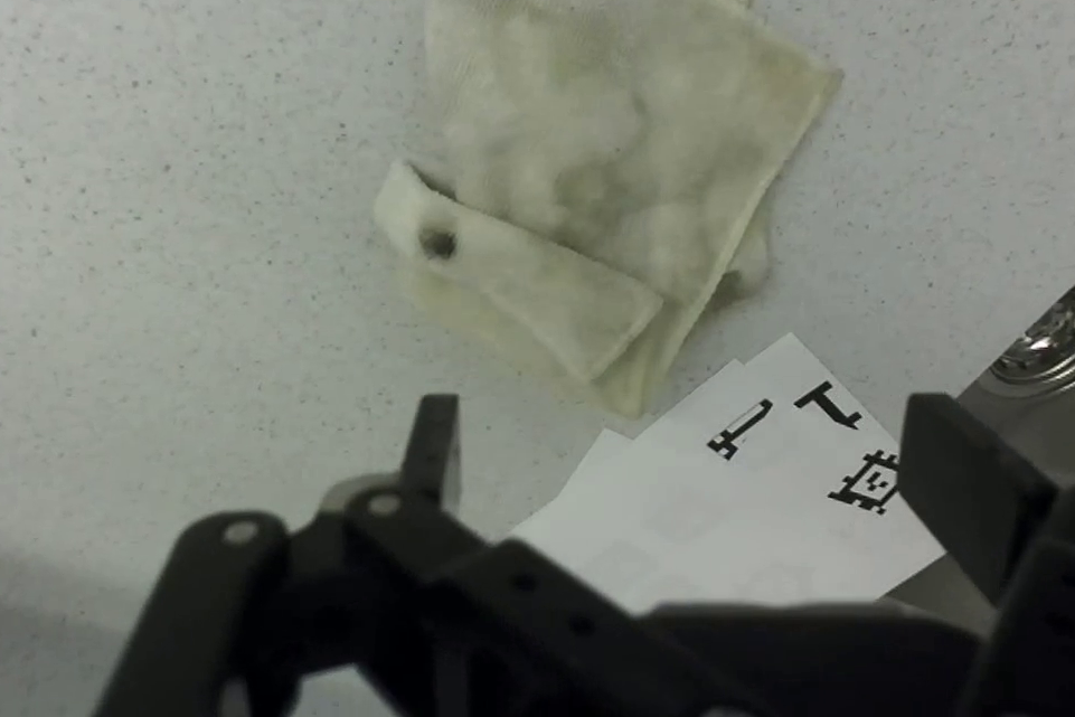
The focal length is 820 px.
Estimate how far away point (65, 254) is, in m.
0.349
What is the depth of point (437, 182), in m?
0.341
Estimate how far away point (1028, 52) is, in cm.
32.5
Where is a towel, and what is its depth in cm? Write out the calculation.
Position in the image: (626, 103)
Edge pixels: (428, 103), (769, 182)
Apparent span = sqrt((769 - 428)^2 + (182 - 103)^2) = 350 px
Actual span ≈ 14.1 cm
Depth = focal length * actual span / apparent span = 820 * 14.1 / 350 = 33.0 cm
